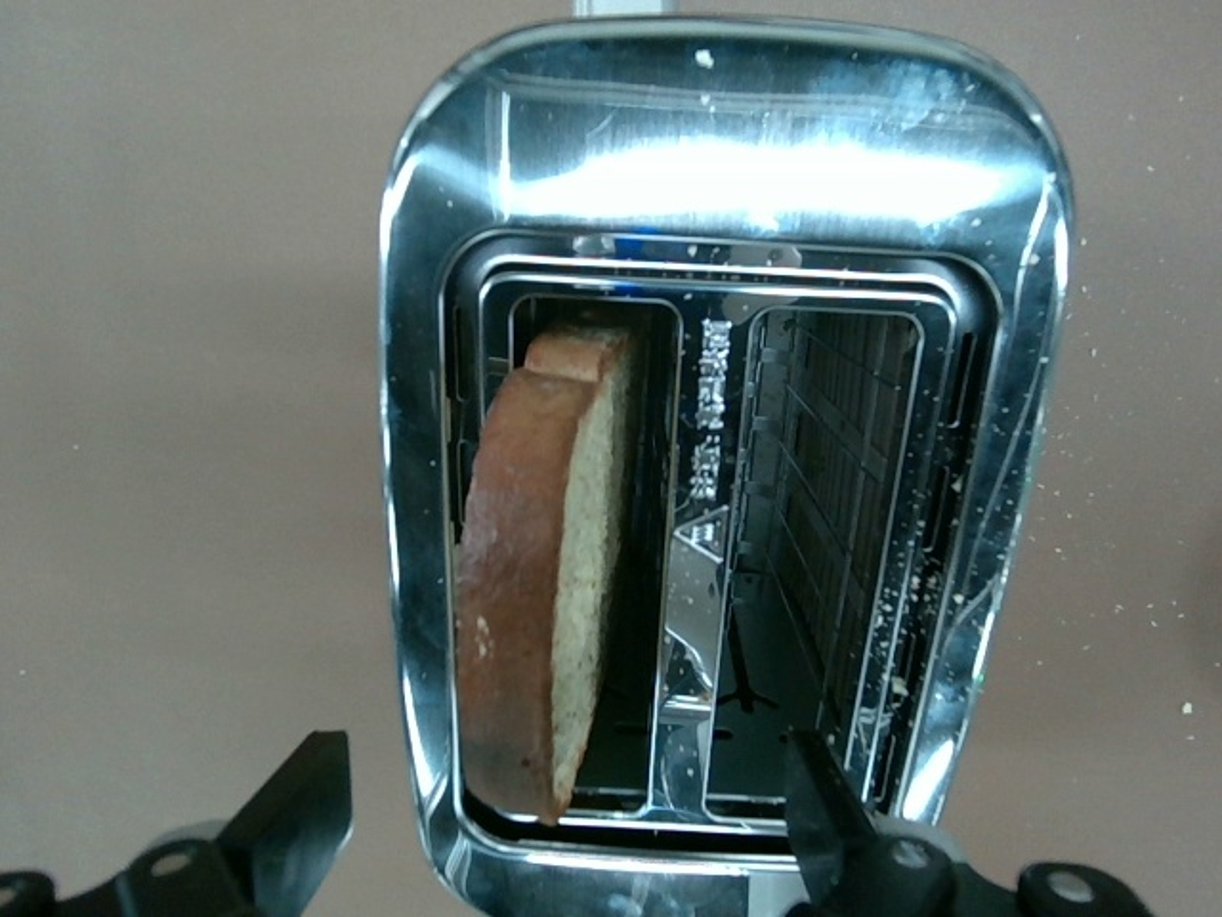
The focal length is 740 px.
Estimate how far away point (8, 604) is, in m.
0.40
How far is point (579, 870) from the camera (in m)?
0.20
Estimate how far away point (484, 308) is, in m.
0.16
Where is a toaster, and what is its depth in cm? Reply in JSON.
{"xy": [821, 211], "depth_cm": 14.7}
